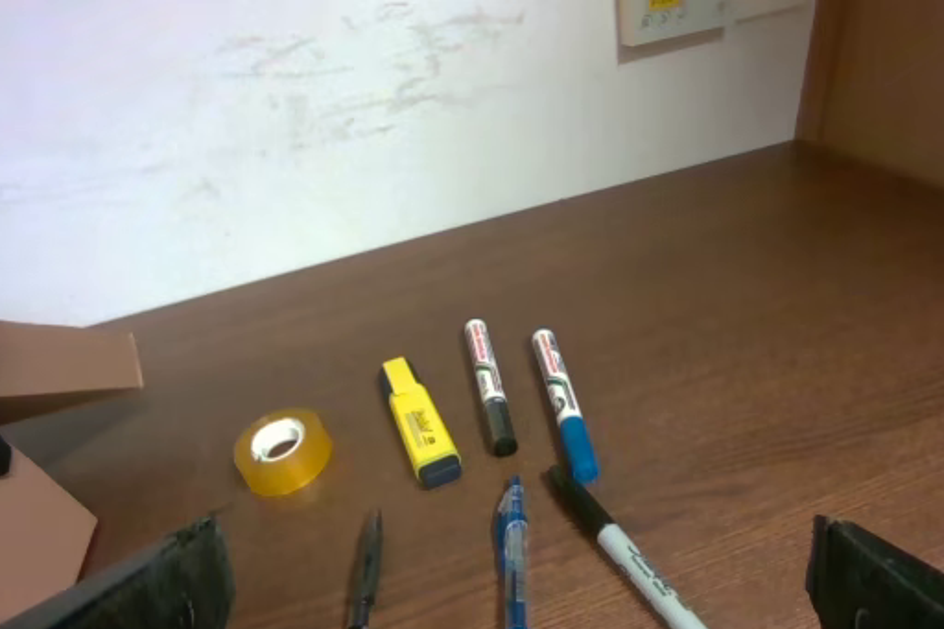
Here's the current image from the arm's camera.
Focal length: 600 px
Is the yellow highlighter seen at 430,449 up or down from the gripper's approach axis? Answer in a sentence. In gripper coordinates, the vertical direction toward the yellow highlighter seen at 430,449 is down.
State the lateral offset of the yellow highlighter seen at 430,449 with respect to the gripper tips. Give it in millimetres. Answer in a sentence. The sideways correction needed to align the end effector with the yellow highlighter seen at 430,449 is 55 millimetres to the left.
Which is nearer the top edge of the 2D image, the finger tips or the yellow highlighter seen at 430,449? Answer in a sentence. The yellow highlighter seen at 430,449 is closer to the top edge than the finger tips.
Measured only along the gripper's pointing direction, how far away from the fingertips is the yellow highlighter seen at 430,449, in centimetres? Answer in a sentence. Ignoring sideways offset, the yellow highlighter seen at 430,449 is ahead of the fingertips along the gripper's pointing direction by 20.7 centimetres.
